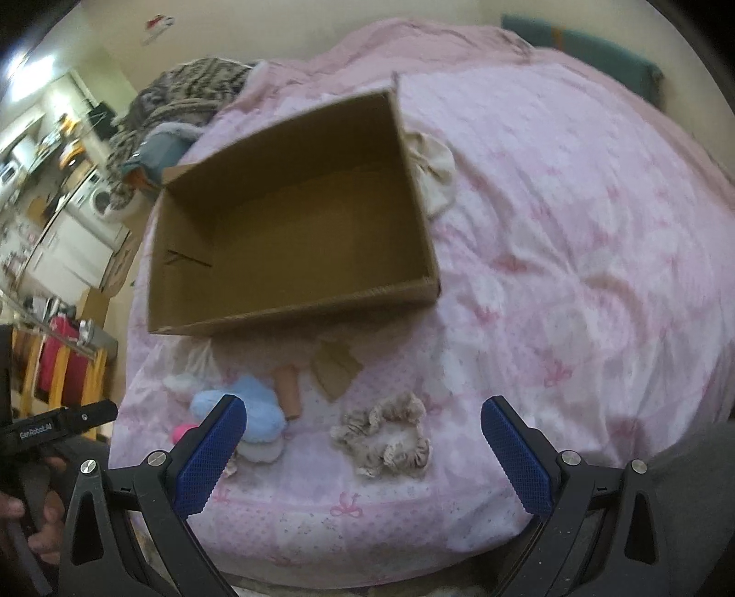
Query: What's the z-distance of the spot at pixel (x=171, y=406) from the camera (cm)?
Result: 28 centimetres or so.
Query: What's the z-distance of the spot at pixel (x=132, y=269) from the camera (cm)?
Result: 159 centimetres or so.
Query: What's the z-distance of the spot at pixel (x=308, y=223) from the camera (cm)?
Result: 30 centimetres or so.
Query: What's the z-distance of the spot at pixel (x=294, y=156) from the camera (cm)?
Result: 27 centimetres or so.
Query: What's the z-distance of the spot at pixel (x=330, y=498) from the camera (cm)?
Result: 18 centimetres or so.
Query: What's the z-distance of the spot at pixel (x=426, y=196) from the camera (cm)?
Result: 30 centimetres or so.
